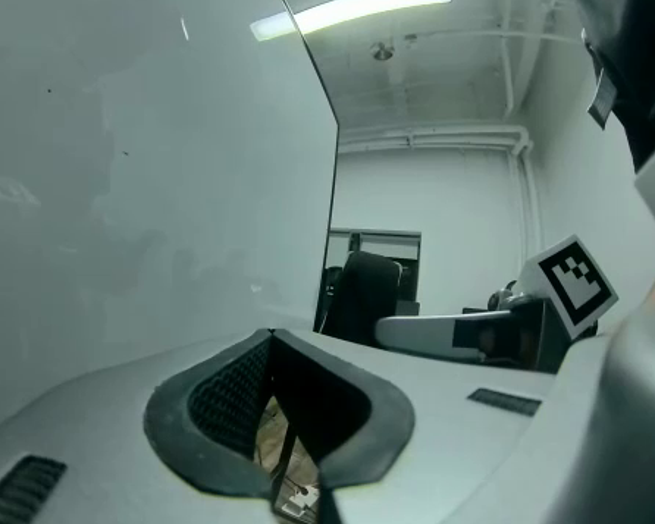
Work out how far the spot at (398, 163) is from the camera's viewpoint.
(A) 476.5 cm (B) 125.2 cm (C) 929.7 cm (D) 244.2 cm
(D)
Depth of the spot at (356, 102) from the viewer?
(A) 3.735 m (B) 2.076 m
(B)
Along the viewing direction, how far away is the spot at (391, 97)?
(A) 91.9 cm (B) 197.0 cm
(B)
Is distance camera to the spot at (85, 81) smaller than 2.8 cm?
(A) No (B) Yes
(A)
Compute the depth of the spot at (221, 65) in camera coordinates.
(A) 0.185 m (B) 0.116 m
(A)
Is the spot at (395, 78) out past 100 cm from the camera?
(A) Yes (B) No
(A)
